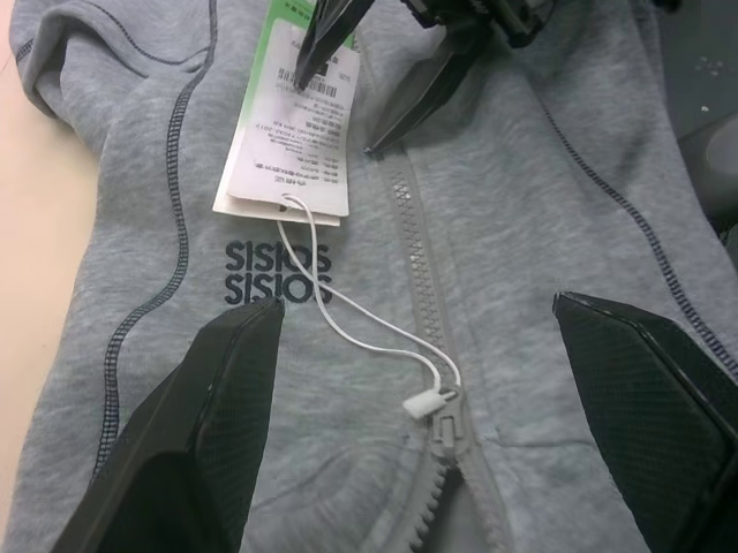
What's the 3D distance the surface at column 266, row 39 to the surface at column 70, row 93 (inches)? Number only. 3.7
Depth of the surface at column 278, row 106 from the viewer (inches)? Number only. 7.5
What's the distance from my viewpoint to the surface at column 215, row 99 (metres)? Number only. 0.204
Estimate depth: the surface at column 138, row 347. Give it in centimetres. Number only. 15.9
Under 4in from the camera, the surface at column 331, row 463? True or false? false
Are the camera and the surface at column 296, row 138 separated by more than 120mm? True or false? true
